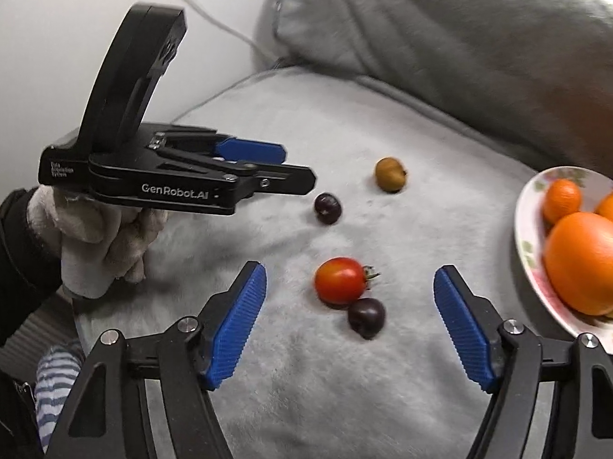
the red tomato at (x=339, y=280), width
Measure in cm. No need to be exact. Approx. 3 cm.
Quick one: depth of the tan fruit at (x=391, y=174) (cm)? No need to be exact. Approx. 24 cm.
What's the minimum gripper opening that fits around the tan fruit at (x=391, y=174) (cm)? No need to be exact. Approx. 3 cm.
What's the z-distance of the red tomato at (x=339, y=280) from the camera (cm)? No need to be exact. Approx. 17 cm.
